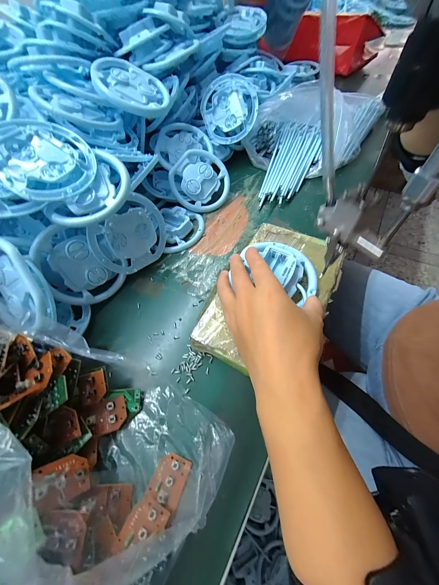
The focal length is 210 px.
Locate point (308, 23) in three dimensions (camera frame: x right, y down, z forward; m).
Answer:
(0.243, -0.737, 0.582)

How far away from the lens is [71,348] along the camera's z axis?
208 mm

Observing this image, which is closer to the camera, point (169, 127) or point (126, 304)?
point (126, 304)

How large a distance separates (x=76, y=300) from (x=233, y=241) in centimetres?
23.2

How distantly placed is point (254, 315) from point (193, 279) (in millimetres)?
149

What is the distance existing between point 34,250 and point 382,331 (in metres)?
0.511

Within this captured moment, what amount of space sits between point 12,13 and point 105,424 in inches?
24.14

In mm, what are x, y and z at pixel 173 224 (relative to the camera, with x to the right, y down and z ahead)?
(-77, -113, 352)

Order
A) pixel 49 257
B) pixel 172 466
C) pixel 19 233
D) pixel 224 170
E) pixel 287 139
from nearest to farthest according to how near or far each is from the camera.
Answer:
pixel 172 466
pixel 49 257
pixel 19 233
pixel 224 170
pixel 287 139

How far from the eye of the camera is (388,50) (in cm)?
72.5

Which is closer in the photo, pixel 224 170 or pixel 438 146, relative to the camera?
pixel 438 146

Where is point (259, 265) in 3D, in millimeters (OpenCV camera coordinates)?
(40, -27, 211)

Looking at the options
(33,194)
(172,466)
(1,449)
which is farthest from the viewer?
(33,194)

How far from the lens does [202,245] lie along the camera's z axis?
0.338 m

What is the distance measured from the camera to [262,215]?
1.191 ft

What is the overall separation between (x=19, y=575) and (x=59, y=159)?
319mm

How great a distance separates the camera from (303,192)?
0.384 meters

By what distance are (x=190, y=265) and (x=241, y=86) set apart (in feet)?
1.110

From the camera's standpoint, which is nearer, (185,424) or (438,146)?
(438,146)

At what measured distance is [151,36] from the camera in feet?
1.066

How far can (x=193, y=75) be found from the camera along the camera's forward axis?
406mm

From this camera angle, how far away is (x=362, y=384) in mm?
346

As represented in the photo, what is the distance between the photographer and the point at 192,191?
36.3 centimetres
